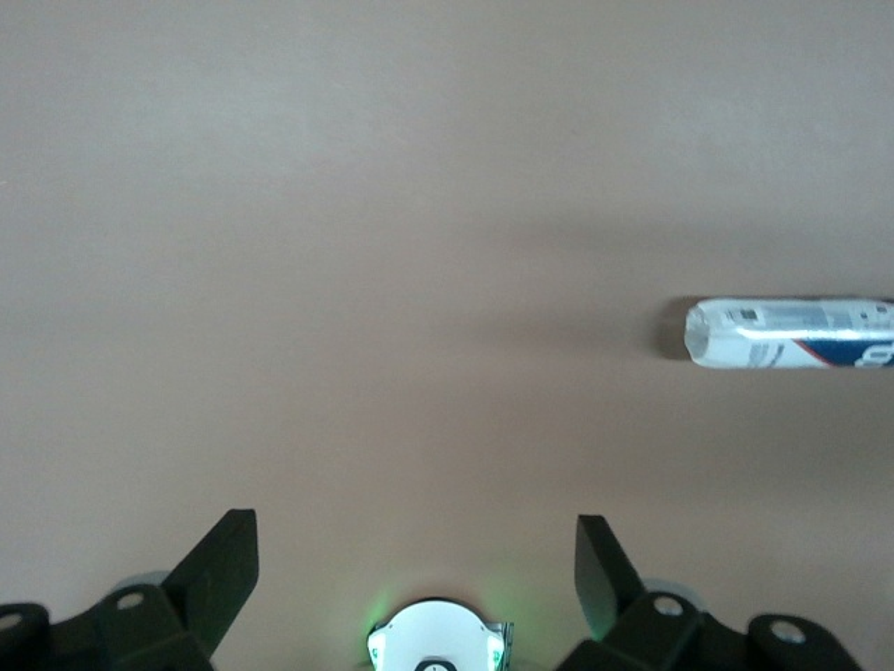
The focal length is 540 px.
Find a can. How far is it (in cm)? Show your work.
Location: (789, 334)
Edges: (788, 298), (788, 368)
Size in the image = 368 - 298 = 70 px
Actual size ≈ 7.4 cm
Depth = focal length · actual size / size in the image = 540 · 7.4 / 70 = 57.1 cm
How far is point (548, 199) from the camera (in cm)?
57.5
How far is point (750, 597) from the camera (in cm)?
74.8
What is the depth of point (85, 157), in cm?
55.3
